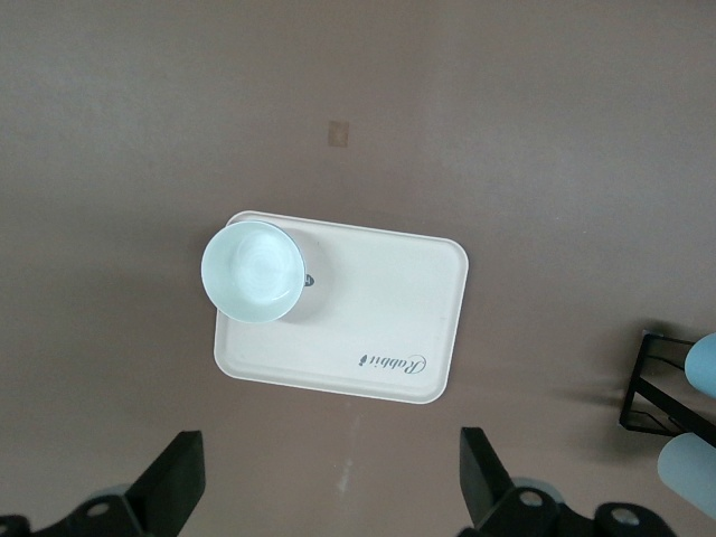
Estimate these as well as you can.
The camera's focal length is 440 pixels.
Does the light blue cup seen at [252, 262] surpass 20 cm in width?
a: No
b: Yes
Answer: a
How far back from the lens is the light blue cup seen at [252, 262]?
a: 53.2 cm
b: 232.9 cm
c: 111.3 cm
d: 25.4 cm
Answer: a
